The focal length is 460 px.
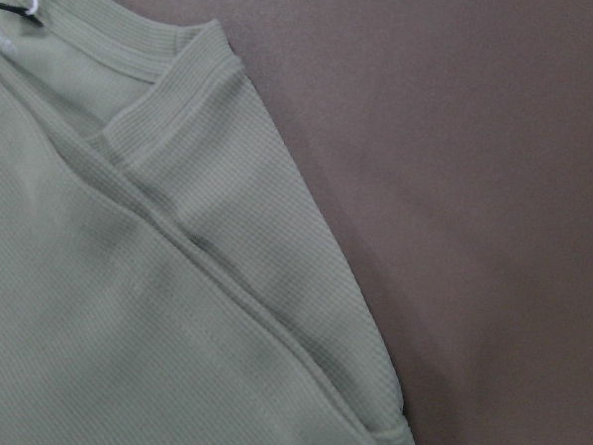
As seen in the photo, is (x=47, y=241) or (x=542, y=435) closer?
(x=542, y=435)

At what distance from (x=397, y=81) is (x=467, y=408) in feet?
0.407

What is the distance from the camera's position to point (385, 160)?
0.176 meters

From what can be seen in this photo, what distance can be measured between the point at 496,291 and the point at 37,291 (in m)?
0.180

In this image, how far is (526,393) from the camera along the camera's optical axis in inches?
6.22

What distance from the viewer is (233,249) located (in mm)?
180

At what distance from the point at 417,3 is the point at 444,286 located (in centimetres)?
11.3

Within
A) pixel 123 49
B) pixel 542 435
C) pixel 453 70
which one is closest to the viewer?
pixel 542 435

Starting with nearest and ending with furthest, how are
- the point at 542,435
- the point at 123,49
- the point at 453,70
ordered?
1. the point at 542,435
2. the point at 453,70
3. the point at 123,49

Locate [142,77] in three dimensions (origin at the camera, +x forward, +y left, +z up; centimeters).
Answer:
(19.6, 6.6, 6.2)

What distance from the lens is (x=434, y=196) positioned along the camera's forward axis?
0.563 ft

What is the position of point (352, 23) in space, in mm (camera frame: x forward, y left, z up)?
(186, -23, 82)

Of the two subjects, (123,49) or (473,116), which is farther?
(123,49)

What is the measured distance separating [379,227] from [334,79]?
2.47 inches

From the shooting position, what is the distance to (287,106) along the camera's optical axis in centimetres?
18.5

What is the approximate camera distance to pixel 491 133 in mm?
172

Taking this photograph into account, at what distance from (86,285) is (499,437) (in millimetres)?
165

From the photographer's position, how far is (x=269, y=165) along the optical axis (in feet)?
0.591

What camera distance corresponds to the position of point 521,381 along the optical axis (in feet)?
0.521

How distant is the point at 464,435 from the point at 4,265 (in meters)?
0.193

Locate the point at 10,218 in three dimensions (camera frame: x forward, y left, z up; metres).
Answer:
(0.196, 0.121, 0.002)

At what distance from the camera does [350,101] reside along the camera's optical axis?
18.2cm
